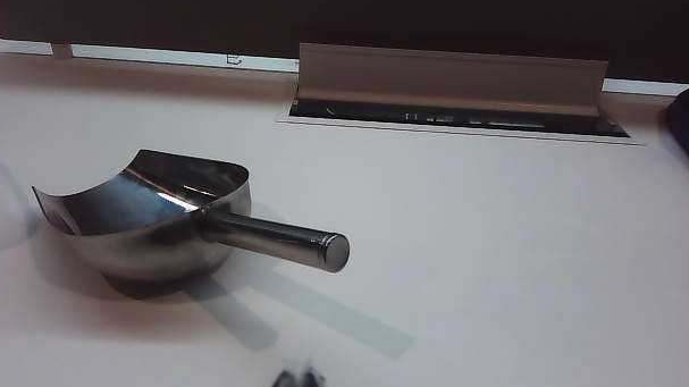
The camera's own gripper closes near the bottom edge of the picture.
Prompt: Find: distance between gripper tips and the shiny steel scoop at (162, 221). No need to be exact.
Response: 8 inches.

